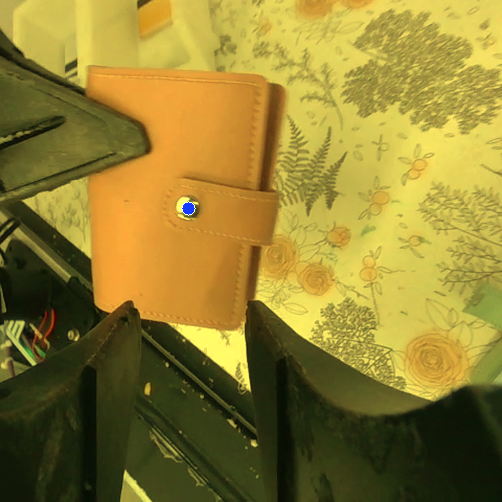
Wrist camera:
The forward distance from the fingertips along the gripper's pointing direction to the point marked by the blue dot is 49 millimeters.
